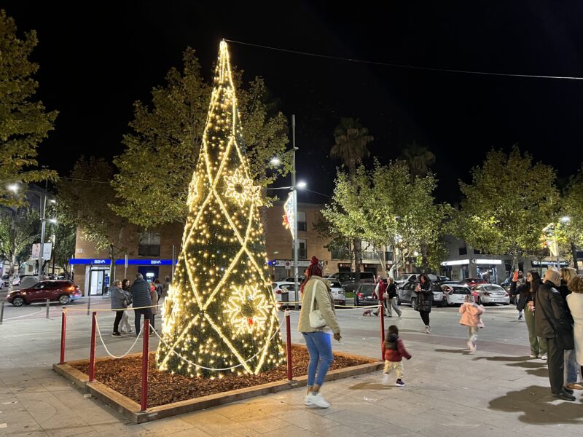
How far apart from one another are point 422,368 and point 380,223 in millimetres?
19588

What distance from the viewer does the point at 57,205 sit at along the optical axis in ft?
119

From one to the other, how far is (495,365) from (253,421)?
4.97m

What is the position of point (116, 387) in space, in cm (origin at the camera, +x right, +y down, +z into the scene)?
(-244, 236, 583)

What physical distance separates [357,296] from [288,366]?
17.1 m

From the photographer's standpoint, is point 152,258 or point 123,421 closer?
point 123,421

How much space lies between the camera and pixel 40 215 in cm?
4209

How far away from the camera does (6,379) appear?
6668 millimetres

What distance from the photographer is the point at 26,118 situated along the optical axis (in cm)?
1240

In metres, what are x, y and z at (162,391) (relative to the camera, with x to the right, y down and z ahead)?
(-1.70, 2.29, 5.54)

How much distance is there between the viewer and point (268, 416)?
15.7ft

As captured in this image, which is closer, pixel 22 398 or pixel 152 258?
pixel 22 398

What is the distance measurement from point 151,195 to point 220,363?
11.1 meters

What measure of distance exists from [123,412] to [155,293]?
361 inches

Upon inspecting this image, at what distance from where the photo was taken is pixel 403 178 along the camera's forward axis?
27.2m

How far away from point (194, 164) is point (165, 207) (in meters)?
2.15

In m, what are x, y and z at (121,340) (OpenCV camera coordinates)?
(-4.46, 3.20, 10.95)

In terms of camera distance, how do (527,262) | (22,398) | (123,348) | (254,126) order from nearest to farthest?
(22,398)
(123,348)
(254,126)
(527,262)

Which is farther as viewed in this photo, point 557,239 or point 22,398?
point 557,239

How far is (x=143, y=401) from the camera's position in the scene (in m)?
4.72

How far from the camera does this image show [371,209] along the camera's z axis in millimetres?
26672

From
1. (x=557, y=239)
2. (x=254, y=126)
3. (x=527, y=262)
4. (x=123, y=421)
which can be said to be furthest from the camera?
(x=527, y=262)

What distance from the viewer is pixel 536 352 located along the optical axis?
8023mm
